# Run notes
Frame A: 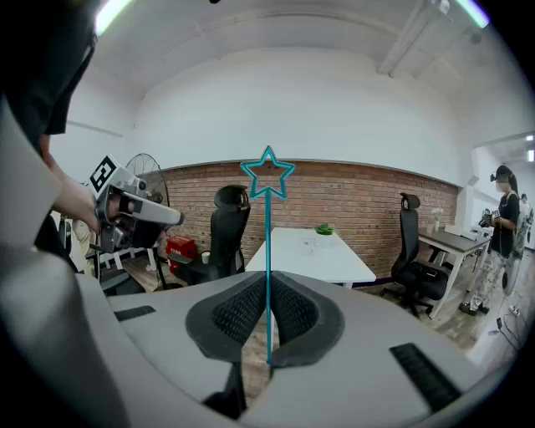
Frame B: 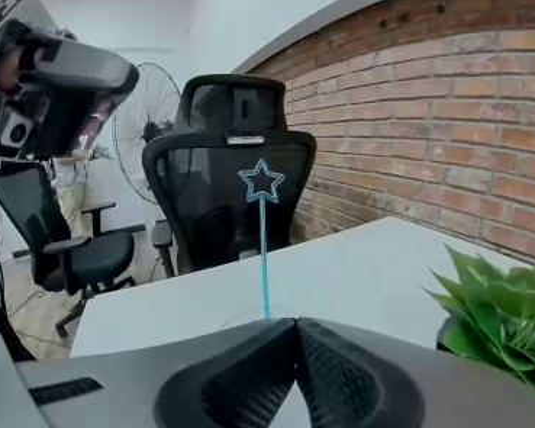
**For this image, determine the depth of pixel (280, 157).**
0.67 m.

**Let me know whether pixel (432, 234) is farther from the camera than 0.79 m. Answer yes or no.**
No.

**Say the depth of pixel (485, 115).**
0.34 m.

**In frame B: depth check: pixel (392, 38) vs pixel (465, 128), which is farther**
Pixel (392, 38).

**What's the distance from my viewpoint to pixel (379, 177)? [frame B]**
0.67 m.

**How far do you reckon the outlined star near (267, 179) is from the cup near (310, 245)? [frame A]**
0.85 m.

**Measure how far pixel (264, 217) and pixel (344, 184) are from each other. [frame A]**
0.90 m.

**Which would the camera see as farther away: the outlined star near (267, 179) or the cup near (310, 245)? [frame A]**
The outlined star.

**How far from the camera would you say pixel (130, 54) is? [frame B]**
2.12 m.

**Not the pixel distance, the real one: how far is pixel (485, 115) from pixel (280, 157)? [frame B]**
0.57 m.

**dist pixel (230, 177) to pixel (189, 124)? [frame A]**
0.87 m.

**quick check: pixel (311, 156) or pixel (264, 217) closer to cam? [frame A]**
Pixel (311, 156).

